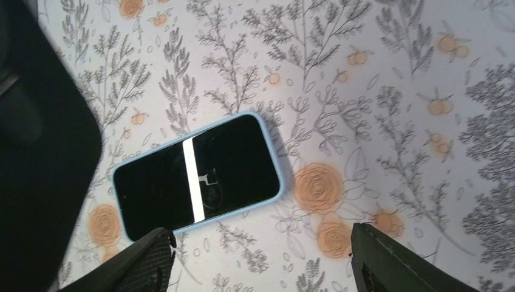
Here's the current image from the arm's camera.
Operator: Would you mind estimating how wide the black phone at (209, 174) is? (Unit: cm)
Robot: 7.3 cm or so.
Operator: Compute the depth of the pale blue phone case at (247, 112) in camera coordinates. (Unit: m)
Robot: Maybe 0.209 m.
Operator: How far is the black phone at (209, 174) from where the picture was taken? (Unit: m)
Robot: It's 0.214 m away.
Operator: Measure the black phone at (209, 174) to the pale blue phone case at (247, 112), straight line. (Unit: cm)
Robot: About 5.9 cm.
